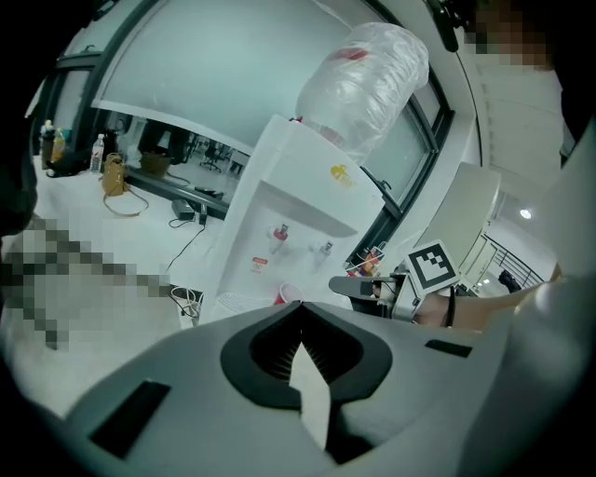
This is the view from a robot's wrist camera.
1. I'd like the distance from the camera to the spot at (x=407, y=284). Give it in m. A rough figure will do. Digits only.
0.15
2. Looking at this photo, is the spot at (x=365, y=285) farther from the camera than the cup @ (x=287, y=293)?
no
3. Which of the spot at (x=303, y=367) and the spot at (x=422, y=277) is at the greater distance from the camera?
spot at (x=303, y=367)
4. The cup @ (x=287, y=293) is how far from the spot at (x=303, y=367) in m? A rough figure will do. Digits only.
0.45
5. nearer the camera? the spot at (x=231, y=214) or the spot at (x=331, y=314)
spot at (x=331, y=314)
